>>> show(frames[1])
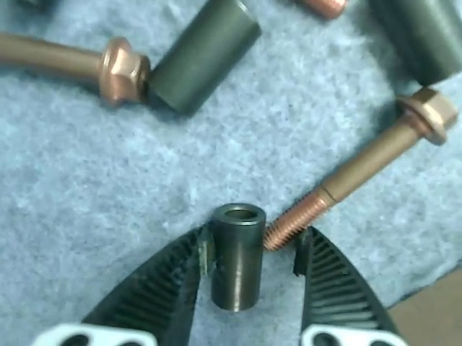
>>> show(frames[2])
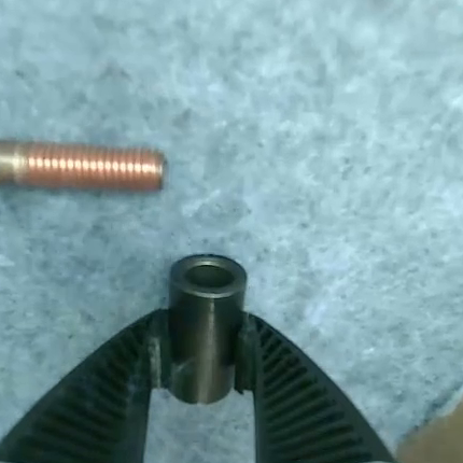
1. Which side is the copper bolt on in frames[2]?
left
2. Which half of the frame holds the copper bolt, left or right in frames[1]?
right
